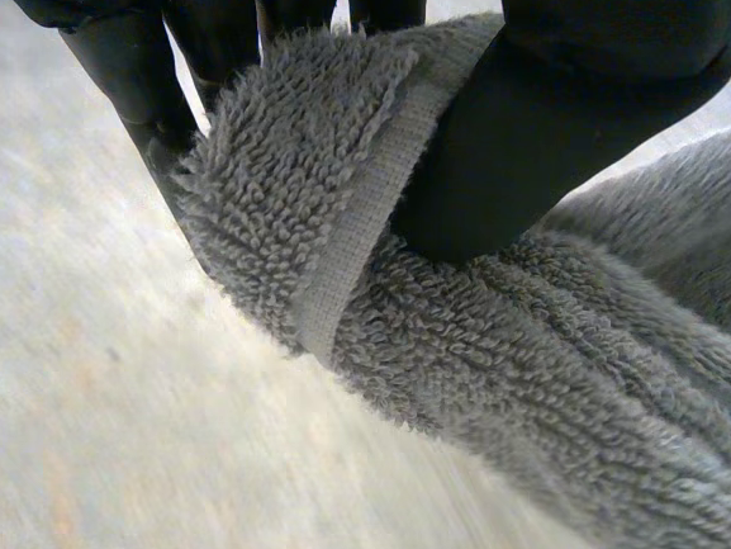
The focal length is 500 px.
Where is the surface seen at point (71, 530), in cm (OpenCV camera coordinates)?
(-26.4, 23.0, 44.4)

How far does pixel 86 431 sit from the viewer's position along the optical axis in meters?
0.486

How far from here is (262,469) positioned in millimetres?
483

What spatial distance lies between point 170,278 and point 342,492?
12.08 inches

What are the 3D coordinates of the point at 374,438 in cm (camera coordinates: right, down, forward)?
(0.9, 16.7, 50.8)

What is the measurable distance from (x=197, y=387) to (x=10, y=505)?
186 mm

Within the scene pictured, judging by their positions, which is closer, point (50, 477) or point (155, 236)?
point (50, 477)

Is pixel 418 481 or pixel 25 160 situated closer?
pixel 418 481

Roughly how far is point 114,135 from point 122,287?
0.800ft

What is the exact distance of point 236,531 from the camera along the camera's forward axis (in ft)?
1.493

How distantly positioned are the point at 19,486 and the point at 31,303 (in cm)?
19.3

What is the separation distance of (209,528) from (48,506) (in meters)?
0.148

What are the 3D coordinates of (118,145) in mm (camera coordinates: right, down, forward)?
(-335, -175, 671)

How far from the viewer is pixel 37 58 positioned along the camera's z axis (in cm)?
74.3

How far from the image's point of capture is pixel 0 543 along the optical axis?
43.5 cm

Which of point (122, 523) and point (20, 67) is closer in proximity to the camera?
point (122, 523)

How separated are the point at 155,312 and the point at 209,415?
13.6 cm

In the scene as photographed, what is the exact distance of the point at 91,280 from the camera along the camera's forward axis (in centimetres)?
56.8

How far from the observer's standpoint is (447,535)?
0.473 m

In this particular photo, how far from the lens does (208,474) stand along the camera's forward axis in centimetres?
47.7

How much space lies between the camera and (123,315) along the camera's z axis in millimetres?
551
